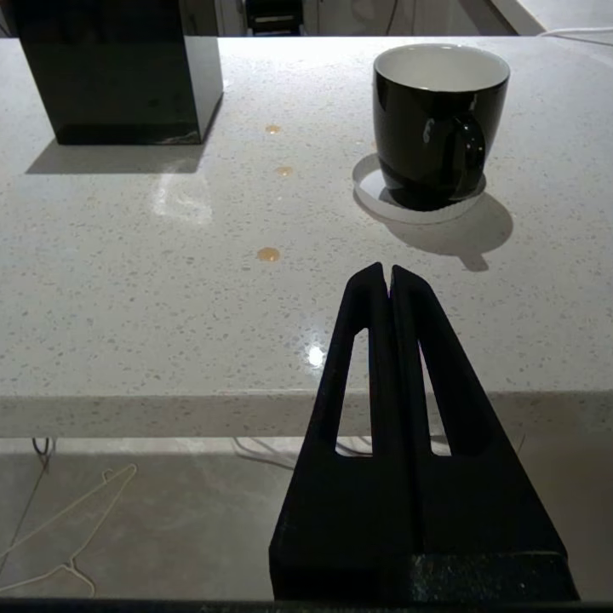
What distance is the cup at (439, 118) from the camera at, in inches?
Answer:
13.6 in.
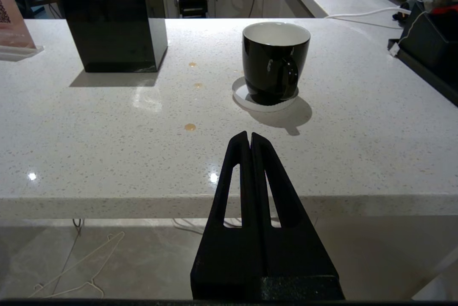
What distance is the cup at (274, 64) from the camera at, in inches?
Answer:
13.8 in.
